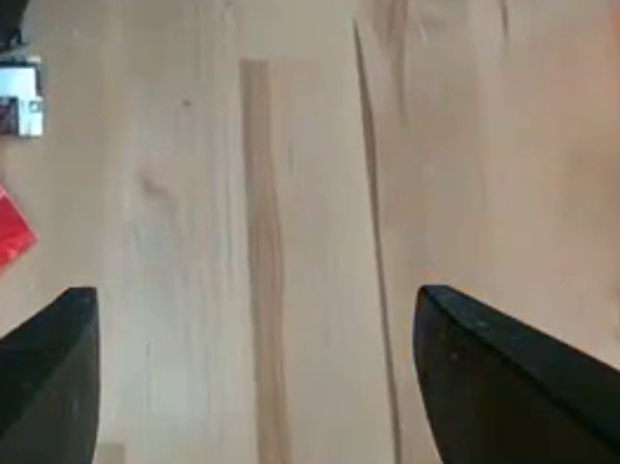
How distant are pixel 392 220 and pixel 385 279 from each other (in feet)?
0.068

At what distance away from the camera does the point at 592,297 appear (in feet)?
0.891

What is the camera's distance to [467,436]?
98mm

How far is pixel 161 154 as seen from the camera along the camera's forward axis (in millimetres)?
272

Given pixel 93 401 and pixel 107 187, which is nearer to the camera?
pixel 93 401

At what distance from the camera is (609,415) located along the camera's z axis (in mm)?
75

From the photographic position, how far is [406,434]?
0.257 meters

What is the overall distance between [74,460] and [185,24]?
0.741 ft

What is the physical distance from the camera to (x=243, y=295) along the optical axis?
0.863 ft

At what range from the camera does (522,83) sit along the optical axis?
0.943 feet

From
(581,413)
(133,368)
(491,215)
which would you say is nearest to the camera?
(581,413)

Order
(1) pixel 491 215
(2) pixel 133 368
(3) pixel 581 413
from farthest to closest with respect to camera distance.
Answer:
(1) pixel 491 215
(2) pixel 133 368
(3) pixel 581 413

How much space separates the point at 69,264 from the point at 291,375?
8.5cm

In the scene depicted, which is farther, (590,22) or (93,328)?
(590,22)

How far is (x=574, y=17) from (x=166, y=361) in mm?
194

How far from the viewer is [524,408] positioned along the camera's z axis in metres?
0.085

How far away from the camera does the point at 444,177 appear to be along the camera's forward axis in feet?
0.910

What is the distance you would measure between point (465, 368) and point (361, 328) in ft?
0.548

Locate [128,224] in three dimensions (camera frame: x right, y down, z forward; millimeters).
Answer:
(-64, -3, 266)

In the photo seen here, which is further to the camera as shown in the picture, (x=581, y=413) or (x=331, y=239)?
(x=331, y=239)

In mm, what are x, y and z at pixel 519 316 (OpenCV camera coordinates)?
(68, 28, 268)

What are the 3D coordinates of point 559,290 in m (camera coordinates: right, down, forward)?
(0.082, 0.019, 0.271)

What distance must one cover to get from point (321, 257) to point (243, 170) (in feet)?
0.135
